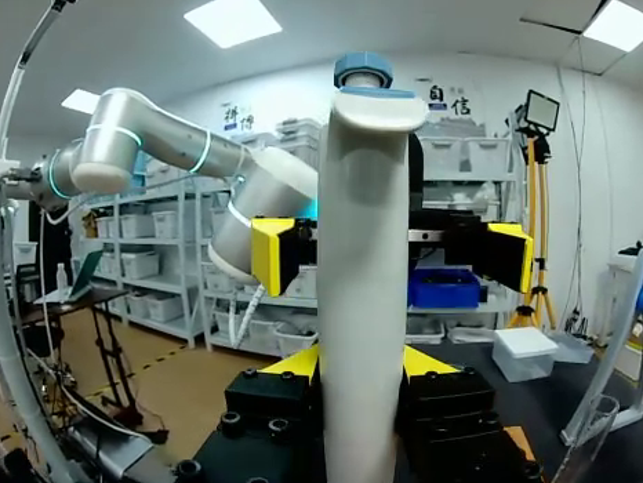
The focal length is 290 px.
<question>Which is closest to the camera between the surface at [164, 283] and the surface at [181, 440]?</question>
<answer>The surface at [181, 440]</answer>
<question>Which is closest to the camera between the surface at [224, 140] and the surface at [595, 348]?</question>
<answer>The surface at [224, 140]</answer>
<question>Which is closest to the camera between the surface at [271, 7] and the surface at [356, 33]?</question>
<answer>The surface at [271, 7]</answer>
